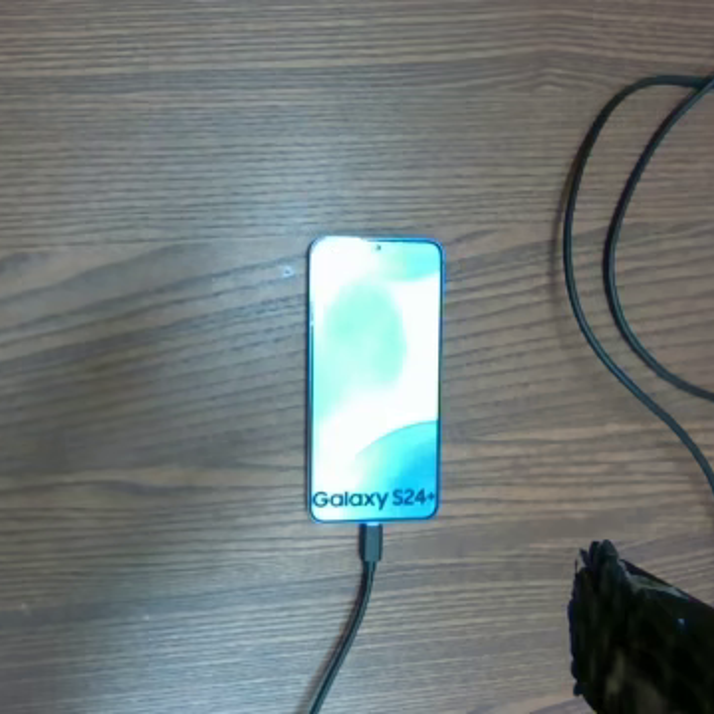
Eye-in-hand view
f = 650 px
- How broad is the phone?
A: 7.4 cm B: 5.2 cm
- A: 7.4 cm
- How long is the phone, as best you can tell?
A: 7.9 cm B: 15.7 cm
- B: 15.7 cm
